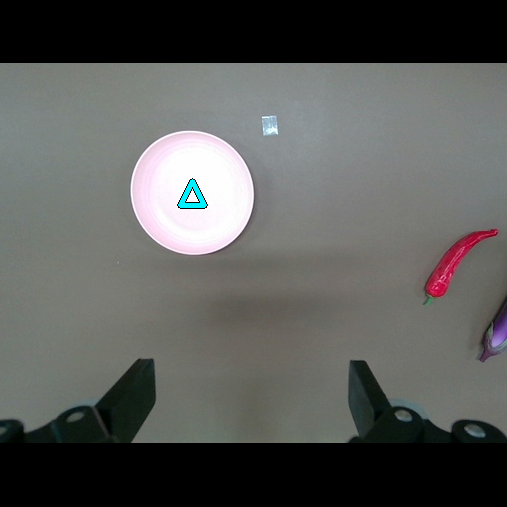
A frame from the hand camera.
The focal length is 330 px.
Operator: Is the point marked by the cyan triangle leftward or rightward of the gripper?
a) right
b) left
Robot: b
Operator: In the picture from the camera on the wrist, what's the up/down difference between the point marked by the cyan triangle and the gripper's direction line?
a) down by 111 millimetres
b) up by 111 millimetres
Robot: b
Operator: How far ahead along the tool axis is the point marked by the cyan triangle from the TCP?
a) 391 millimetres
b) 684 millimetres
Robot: a
